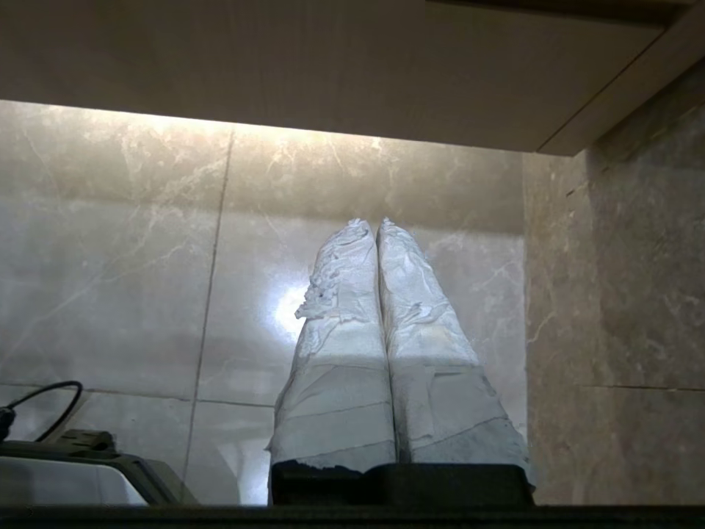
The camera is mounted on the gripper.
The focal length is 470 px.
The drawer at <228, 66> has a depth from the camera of 52 cm.
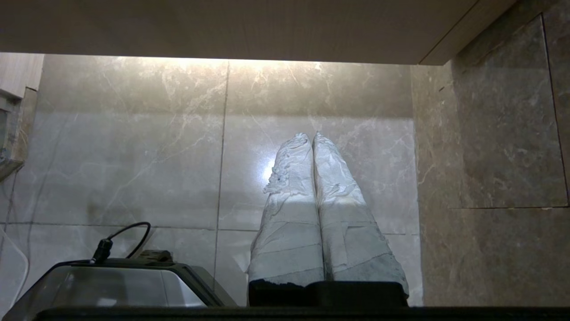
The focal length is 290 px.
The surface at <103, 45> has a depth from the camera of 59 cm.
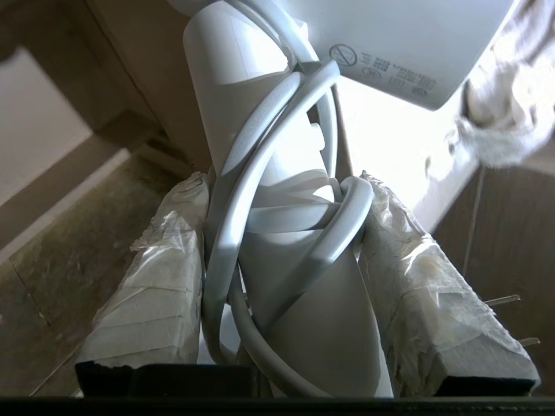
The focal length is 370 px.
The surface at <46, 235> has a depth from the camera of 69 cm.
